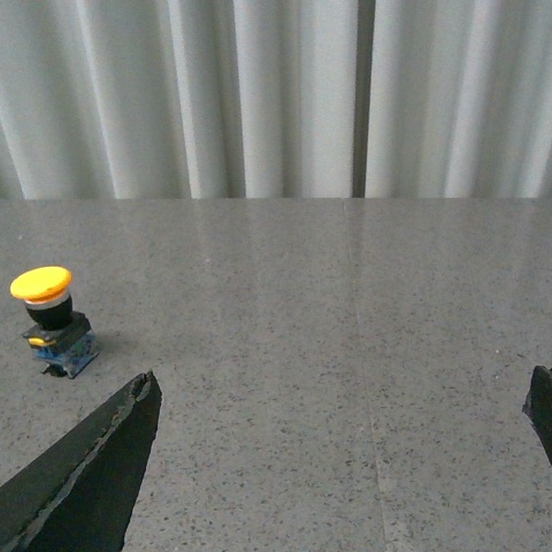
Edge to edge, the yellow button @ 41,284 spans 37 mm.
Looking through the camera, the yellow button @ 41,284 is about 312 mm away.
